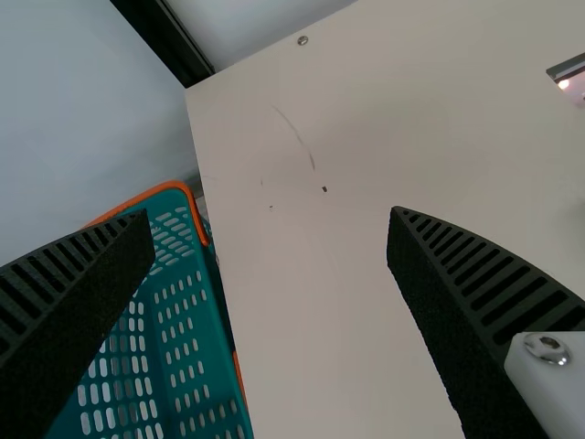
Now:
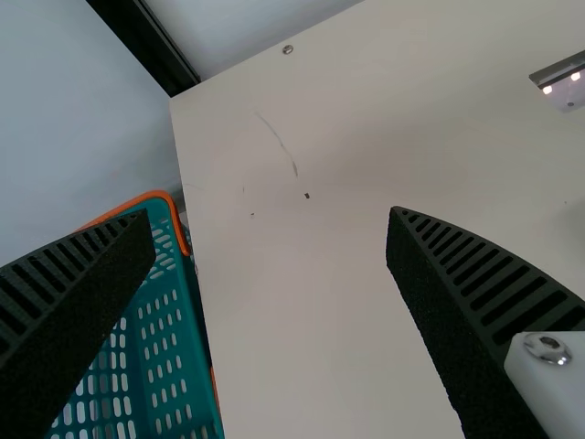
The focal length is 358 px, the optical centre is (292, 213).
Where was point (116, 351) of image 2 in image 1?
[135, 335]
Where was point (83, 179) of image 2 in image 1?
[99, 168]
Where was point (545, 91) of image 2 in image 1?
[561, 86]
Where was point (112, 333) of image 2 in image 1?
[130, 319]
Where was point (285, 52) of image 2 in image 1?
[300, 43]
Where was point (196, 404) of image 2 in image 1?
[214, 385]
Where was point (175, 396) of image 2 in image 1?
[192, 377]
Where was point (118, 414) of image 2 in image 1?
[140, 394]
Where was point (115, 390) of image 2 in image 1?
[136, 372]
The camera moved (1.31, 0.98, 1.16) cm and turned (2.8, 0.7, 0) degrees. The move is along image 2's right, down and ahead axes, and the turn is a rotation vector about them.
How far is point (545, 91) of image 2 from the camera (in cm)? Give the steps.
Same point in image 1: (561, 86)
Lens distortion: small
Without the rotation = (561, 86) rotated by (-2.8, -0.7, 0) degrees = (550, 106)
Parallax in y = 106 - 91 = 15 px
Pixels from centre = 106 - 213 = -107 px
Depth = (focal length × move down - pixels from centre × move ahead) / parallax = (358 × 0.98 - (-107) × 1.16) / 15 = (350.84 - (-124.12)) / 15 = 474.96 / 15 = 31.7 cm
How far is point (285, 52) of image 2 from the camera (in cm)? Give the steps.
Same point in image 1: (300, 43)
Lens distortion: small
Without the rotation = (300, 43) rotated by (-2.8, -0.7, 0) degrees = (295, 64)
Parallax in y = 64 - 52 = 12 px
Pixels from centre = 64 - 213 = -149 px
Depth = (focal length × move down - pixels from centre × move ahead) / parallax = (358 × 0.98 - (-149) × 1.16) / 12 = (350.84 - (-172.84)) / 12 = 523.68 / 12 = 43.6 cm
